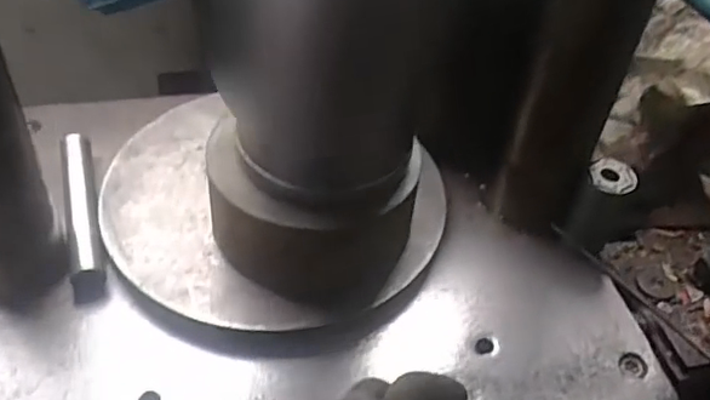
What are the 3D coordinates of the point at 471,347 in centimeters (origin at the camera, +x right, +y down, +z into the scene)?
(8.1, 10.2, 48.2)

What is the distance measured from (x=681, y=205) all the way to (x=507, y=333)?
13.98 inches

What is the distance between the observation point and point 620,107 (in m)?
0.708

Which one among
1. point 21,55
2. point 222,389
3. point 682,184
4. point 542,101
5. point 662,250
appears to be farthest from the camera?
point 21,55

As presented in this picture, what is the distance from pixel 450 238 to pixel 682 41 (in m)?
0.379

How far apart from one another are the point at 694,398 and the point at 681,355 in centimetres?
4.9

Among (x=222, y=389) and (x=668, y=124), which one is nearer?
(x=222, y=389)

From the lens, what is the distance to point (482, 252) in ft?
1.762

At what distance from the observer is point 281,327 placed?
0.466 meters

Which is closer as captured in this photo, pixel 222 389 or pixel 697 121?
pixel 222 389

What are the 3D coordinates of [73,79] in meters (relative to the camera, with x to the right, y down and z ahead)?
(-0.418, -0.179, 1.027)

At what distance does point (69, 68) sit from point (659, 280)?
840 millimetres

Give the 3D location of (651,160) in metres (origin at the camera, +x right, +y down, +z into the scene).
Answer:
(0.301, -0.040, 0.705)

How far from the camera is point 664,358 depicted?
59.9cm

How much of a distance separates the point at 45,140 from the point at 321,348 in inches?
12.62

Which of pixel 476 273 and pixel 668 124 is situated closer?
pixel 476 273

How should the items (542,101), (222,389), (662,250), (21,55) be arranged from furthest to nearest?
(21,55) → (662,250) → (542,101) → (222,389)

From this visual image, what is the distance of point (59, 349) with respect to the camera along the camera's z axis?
1.504 feet

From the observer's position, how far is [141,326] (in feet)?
1.570

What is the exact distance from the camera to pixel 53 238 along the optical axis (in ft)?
1.585

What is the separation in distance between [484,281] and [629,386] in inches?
4.75

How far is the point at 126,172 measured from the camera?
1.800 feet

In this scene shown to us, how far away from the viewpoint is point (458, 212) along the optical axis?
1.875 ft
